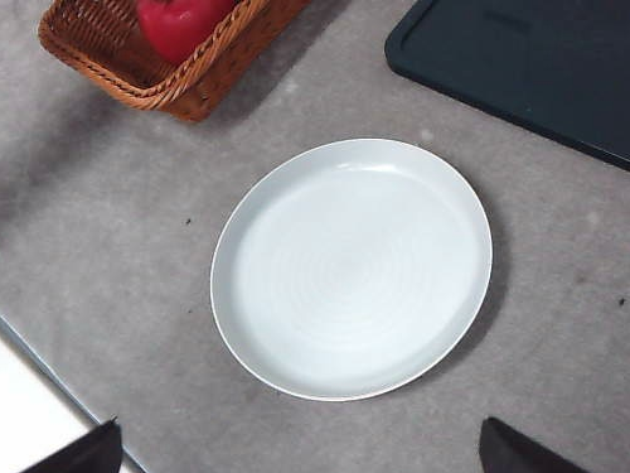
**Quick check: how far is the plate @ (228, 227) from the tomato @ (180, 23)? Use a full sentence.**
Going straight from the plate to the tomato covers 17.4 centimetres.

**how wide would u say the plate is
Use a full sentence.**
Edge to edge, the plate spans 18.5 centimetres.

